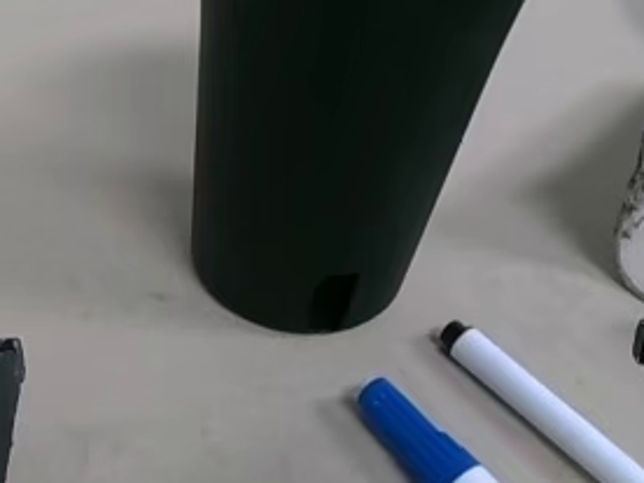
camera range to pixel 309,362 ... 9 inches
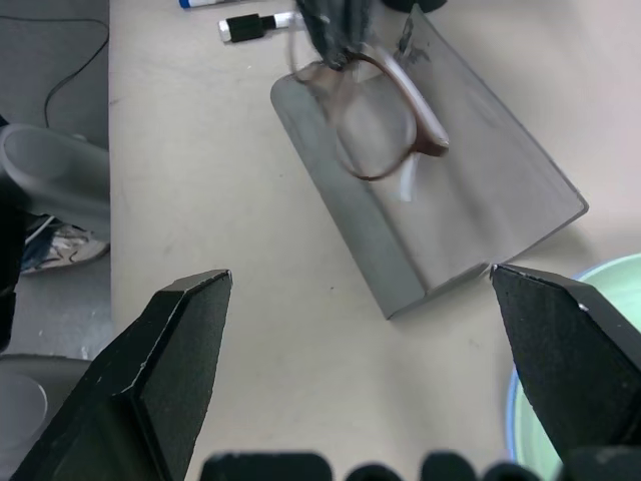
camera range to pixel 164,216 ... 9 inches
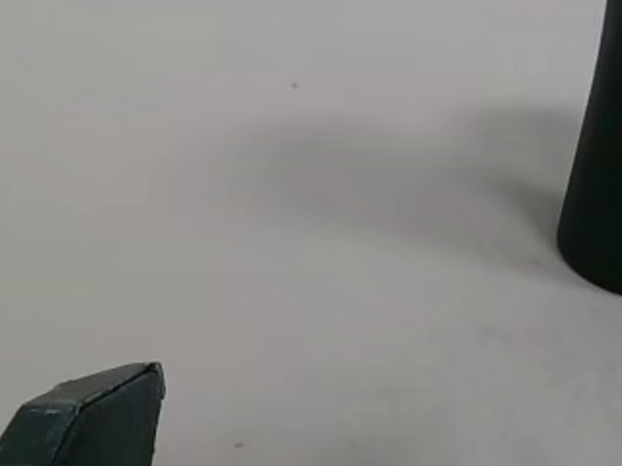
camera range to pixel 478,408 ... 9 inches
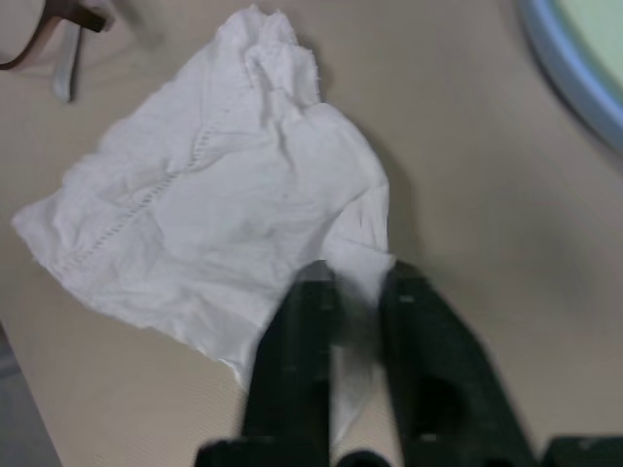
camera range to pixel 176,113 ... 5 inches
